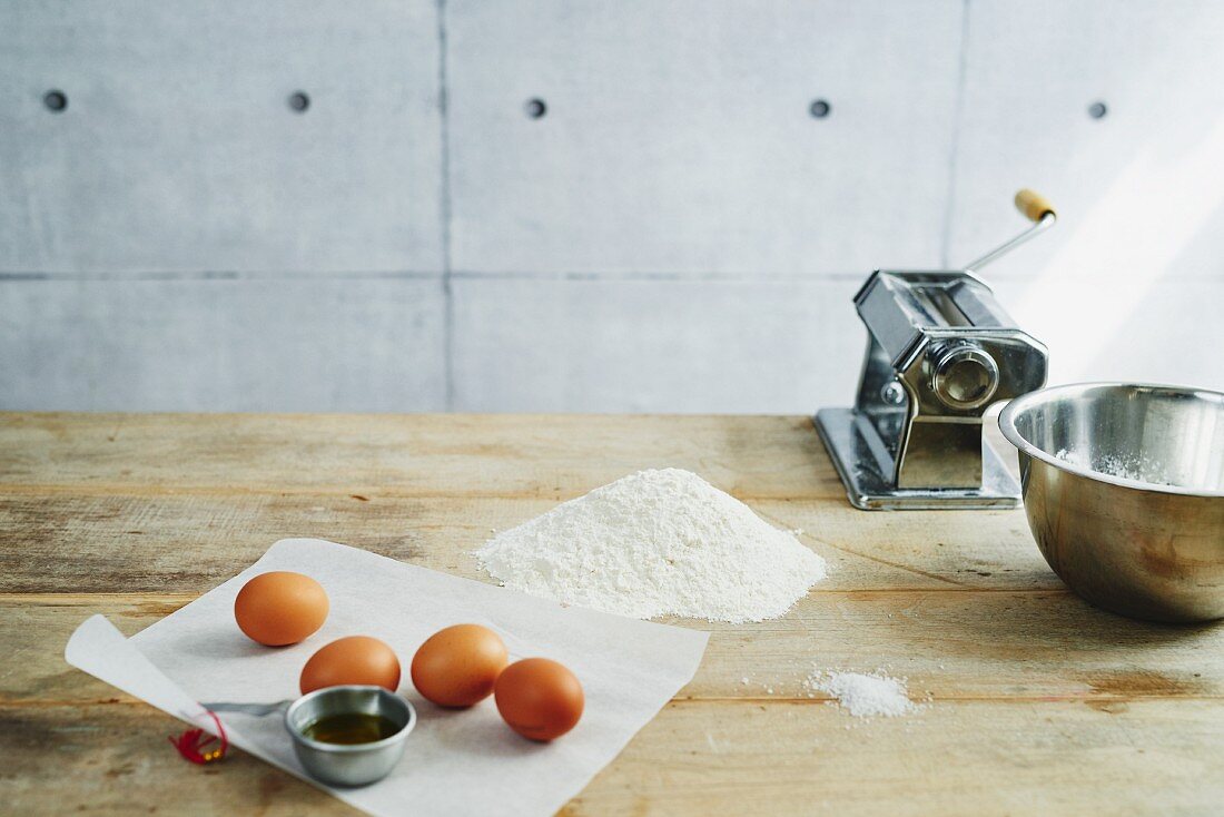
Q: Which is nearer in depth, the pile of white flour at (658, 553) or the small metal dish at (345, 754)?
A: small metal dish
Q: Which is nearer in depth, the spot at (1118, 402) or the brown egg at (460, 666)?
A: brown egg at (460, 666)
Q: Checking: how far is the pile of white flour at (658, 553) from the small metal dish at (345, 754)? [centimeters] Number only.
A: 30.0
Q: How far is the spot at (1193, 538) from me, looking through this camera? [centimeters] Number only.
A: 94.7
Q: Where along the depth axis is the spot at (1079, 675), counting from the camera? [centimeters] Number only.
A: 94.6
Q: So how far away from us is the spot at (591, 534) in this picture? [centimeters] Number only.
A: 106.8
